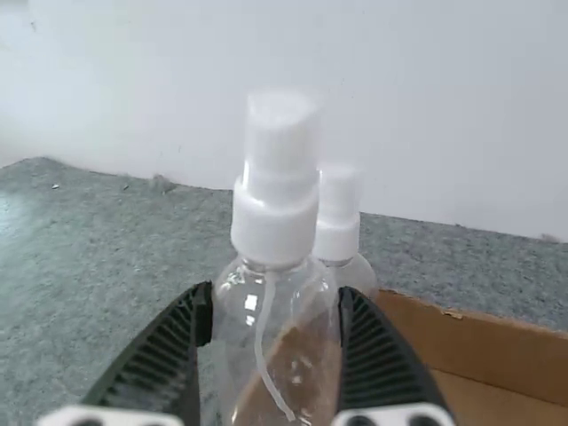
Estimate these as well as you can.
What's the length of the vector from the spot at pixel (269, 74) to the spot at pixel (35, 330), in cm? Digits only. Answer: 28.9
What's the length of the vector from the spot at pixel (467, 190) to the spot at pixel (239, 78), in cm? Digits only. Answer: 23.5
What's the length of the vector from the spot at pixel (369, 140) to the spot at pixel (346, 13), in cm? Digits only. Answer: 10.6
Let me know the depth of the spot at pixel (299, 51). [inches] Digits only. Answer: 13.7
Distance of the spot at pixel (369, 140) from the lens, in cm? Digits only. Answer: 36.5
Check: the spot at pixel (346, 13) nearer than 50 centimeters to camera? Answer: Yes
